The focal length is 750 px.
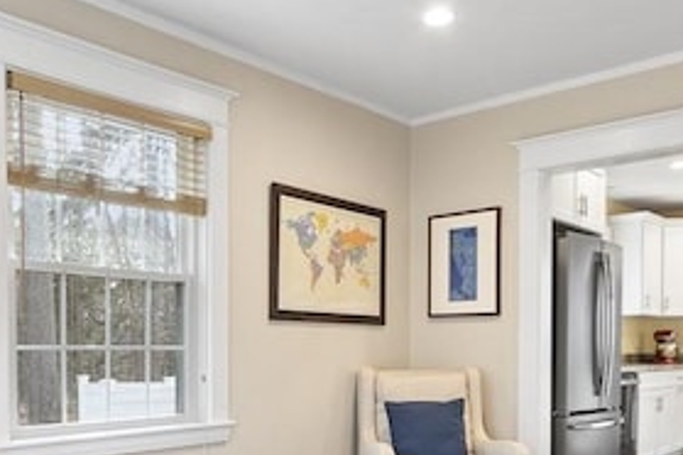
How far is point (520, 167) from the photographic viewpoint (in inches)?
178

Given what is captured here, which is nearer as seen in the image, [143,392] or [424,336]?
[143,392]

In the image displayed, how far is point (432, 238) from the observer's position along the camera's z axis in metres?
4.82

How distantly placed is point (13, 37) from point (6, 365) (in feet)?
4.12

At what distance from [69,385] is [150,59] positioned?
1499 millimetres

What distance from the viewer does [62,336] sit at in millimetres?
3007

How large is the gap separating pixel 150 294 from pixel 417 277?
79.2 inches

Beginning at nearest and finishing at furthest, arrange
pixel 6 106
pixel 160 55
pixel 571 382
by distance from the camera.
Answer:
pixel 6 106 → pixel 160 55 → pixel 571 382

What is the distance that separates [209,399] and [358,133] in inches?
75.9

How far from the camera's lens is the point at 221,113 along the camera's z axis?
373 centimetres

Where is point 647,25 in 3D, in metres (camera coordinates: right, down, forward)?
(1.40, -0.90, 3.70)

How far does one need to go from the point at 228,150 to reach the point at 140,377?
120 cm

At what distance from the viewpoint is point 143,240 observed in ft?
11.0

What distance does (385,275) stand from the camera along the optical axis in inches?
185

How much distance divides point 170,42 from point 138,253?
99 cm

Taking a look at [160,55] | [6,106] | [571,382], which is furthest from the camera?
[571,382]

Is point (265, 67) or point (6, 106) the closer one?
point (6, 106)

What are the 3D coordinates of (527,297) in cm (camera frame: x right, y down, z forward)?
(107, 42, 438)

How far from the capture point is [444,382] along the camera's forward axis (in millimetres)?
4186

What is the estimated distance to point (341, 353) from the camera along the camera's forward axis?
4267 mm

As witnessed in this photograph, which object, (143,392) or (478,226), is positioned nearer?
(143,392)

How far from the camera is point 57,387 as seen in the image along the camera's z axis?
2.96 metres

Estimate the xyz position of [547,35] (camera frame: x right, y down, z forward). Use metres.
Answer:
(0.96, -0.88, 3.77)
